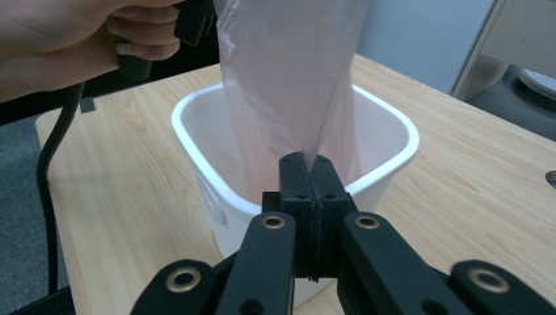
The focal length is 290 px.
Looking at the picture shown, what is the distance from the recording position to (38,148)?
1.322 m

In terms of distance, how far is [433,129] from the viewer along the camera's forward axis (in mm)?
431

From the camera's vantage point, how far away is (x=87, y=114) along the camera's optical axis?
0.446 m

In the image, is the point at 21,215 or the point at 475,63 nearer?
the point at 21,215

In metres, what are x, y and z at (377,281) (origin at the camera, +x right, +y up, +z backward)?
(0.019, -0.023, -0.054)

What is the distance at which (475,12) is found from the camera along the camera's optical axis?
1242 mm

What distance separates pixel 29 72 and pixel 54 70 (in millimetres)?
14

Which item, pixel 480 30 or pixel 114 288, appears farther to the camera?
pixel 480 30

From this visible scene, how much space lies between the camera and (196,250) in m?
0.280

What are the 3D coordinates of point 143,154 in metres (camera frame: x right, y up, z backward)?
(-0.179, 0.005, -0.381)

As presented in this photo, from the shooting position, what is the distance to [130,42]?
0.213 metres

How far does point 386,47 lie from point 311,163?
5.815 ft

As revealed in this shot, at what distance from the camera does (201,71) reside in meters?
0.557

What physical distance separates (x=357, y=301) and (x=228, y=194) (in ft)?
0.211

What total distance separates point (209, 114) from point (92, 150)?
275 mm

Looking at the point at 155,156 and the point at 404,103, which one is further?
the point at 404,103

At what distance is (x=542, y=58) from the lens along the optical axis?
116.9 cm

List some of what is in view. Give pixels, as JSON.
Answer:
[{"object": "film", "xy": [299, 104]}]
